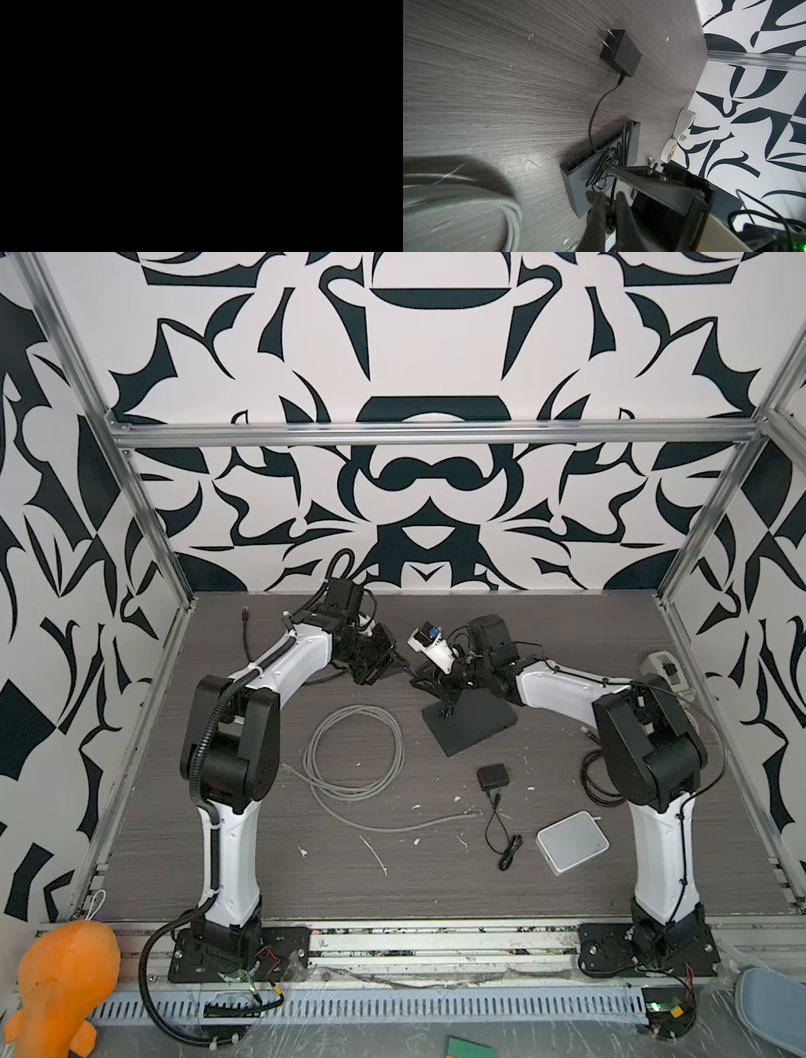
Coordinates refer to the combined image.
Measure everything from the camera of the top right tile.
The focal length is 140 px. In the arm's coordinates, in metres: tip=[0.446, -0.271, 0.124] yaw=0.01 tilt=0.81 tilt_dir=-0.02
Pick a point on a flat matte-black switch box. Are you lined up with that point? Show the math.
Flat matte-black switch box: at (574, 185)
Going straight down, the gripper lands at: (539, 137)
Error right in the picture ≈ 0.021 m
Error up in the picture ≈ -0.073 m
Picture right, in the arm's axes = (cos(yaw), sin(yaw)) = (cos(0.01), sin(0.01)) = (1.000, 0.010)
Picture up, in the arm's axes = (-sin(yaw), cos(yaw)) = (-0.010, 1.000)
Move = error right × picture right + error up × picture up = 0.021 × (1.000, 0.010) + (-0.073) × (-0.010, 1.000) = (0.022, -0.073) m
Target = tip + move = (0.446, -0.271) + (0.022, -0.073) = (0.468, -0.344) m
Length of the move = √(0.022² + (-0.073)²) = 0.076 m
Lined up (within 0.02 m)? 0.076 ≥ 0.02, so no
